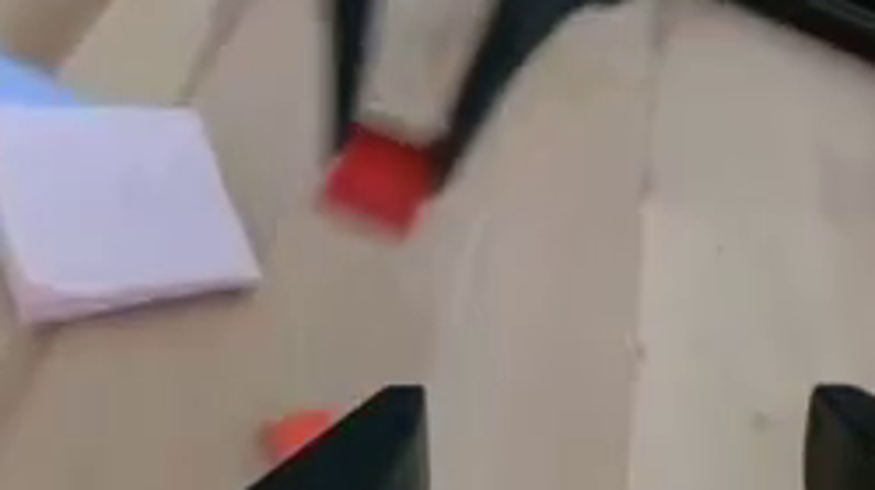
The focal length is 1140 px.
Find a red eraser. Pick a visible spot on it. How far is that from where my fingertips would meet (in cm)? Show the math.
Where the fingertips would meet: pixel (616, 426), depth ≈ 10.9 cm
Red eraser: pixel (379, 176), depth ≈ 22.3 cm
Forward = object depth - fingertip depth = 22.3 - 10.9 = 11.4 cm
Right of the fingertips ≈ -3.5 cm
Down from the fingertips ≈ -3.0 cm
Distance = √(forward² + right² + down²) = √(11.4² + (-3.5)² + (-3.0)²) = 12.3 cm
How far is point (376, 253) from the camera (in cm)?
40.7
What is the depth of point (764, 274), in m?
0.488
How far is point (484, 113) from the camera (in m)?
0.239
